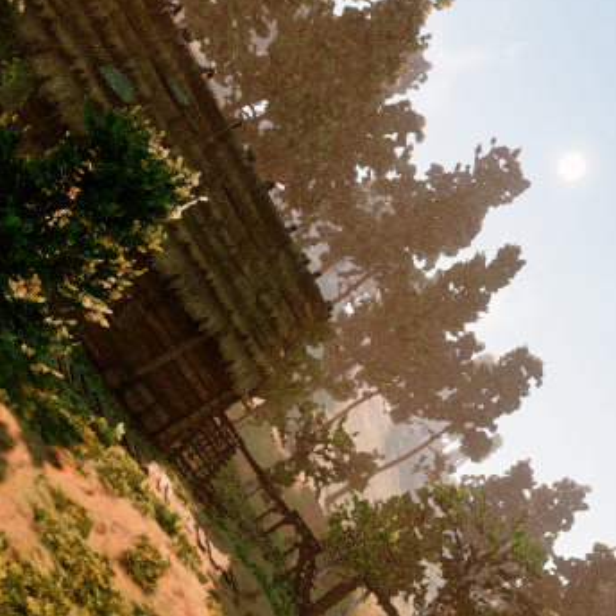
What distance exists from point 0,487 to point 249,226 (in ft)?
47.0

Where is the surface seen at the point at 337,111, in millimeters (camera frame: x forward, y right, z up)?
(49160, 2853, 15417)

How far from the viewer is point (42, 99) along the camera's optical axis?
54.3 ft

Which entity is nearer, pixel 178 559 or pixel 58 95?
pixel 178 559

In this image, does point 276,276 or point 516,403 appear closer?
point 276,276

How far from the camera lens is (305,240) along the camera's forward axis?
5586 centimetres

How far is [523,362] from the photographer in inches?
2534

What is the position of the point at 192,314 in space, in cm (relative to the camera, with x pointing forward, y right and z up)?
(1765, -322, -32)

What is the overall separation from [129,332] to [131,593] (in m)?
10.2

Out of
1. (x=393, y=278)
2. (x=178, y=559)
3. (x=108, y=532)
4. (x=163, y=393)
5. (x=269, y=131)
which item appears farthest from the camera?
(x=393, y=278)

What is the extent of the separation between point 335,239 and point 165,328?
140 feet

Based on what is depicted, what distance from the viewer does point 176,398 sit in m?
18.1

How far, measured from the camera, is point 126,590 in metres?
8.13

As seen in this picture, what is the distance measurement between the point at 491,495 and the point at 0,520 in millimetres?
64952

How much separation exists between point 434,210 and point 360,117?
12.7m

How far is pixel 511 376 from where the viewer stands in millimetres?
66027

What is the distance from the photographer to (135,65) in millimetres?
18535

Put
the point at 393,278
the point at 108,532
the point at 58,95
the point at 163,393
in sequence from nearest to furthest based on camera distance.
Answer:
1. the point at 108,532
2. the point at 58,95
3. the point at 163,393
4. the point at 393,278

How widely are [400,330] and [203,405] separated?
42.1 m

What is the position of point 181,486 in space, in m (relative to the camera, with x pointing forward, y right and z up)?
(17.61, -3.72, -5.49)

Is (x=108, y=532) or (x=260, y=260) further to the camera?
(x=260, y=260)

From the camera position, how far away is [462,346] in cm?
6364

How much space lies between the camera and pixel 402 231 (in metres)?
59.6
